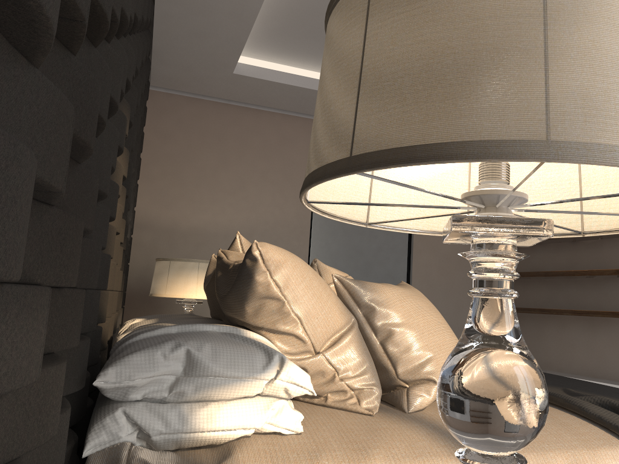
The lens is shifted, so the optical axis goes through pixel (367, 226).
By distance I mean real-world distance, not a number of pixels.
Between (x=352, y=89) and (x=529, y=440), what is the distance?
0.41 m

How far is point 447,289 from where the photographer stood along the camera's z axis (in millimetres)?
5031

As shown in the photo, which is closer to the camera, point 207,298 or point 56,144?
point 56,144

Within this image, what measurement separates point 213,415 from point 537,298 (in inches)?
171

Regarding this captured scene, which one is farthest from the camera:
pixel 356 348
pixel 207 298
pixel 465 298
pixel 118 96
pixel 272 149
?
pixel 465 298

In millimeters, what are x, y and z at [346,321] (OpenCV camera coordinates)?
(-61, 270, 1522)

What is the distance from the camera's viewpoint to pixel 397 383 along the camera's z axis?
60.0 inches

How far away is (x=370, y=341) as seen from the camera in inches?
61.5

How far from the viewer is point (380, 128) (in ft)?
1.54

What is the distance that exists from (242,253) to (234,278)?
31cm

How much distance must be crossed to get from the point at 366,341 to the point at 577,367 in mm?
3599

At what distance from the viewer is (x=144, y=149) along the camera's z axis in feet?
13.6

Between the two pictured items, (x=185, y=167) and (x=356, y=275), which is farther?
(x=356, y=275)

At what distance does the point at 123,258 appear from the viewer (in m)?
2.74

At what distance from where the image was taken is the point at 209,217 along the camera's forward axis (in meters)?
4.29

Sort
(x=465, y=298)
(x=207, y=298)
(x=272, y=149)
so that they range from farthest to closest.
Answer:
(x=465, y=298), (x=272, y=149), (x=207, y=298)

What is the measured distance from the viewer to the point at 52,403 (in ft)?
2.26

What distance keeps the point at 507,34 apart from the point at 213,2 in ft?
9.47

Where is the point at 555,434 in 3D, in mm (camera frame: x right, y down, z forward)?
(497, 551, 1408)

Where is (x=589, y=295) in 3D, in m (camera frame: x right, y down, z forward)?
(1.89, 0.59, 4.55)

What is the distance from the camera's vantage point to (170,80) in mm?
4035

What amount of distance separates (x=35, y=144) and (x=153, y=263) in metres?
3.85

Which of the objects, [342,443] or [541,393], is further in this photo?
[342,443]
